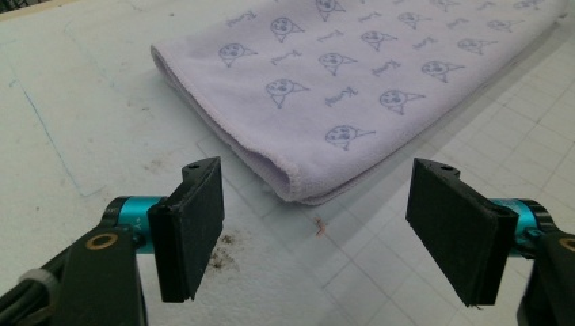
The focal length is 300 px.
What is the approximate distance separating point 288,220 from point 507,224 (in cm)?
10.9

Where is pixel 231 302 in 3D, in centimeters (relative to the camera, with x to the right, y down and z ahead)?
(-2.6, 6.4, 13.6)

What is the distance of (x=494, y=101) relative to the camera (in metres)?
0.227

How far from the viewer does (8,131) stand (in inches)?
7.83

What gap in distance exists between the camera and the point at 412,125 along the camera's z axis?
190 millimetres

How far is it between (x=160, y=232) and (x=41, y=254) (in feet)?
0.412

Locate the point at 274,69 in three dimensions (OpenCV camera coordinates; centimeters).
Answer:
(-1.0, -7.0, 22.1)

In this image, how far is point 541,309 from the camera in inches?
2.51

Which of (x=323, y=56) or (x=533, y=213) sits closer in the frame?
(x=533, y=213)

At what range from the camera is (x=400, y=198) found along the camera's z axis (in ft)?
0.562

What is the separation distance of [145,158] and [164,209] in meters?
0.132

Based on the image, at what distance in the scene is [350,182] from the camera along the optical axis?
0.174 m

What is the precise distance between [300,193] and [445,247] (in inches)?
2.96

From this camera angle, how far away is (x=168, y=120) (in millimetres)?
207

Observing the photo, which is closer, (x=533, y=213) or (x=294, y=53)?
(x=533, y=213)

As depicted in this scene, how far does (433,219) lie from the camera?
3.57 inches

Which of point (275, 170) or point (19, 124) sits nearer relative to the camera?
point (275, 170)

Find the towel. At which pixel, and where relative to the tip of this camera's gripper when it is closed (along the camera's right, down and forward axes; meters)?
[353, 82], offset (0.038, -0.067, 0.101)
